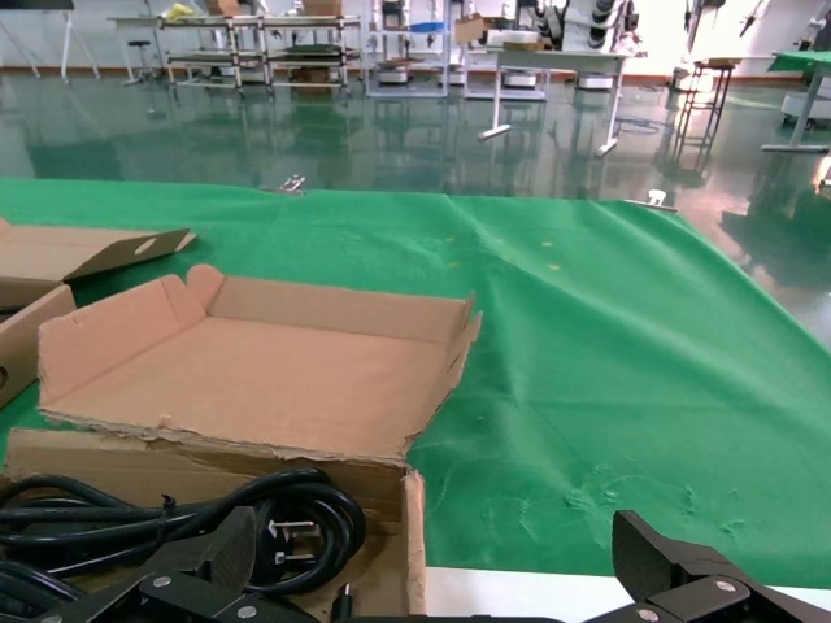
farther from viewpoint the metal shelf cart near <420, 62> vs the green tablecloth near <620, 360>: the metal shelf cart
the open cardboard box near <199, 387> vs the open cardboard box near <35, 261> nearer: the open cardboard box near <199, 387>
